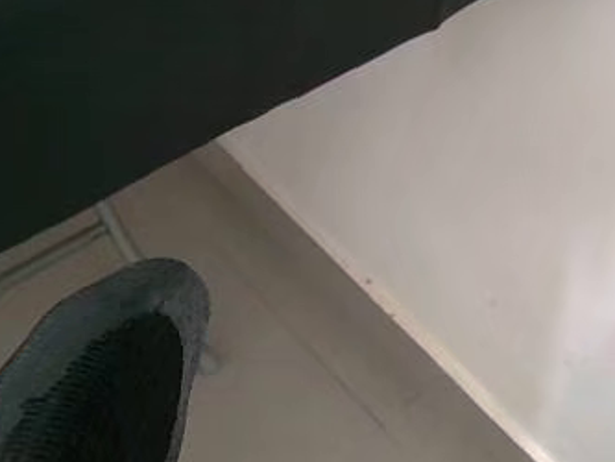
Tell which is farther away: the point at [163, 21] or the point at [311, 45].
The point at [311, 45]
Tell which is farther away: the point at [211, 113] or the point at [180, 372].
The point at [211, 113]
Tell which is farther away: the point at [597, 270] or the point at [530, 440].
The point at [530, 440]
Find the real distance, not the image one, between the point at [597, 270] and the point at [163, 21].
521 mm
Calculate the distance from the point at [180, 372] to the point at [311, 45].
285 mm
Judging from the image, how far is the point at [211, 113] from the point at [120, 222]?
724 mm
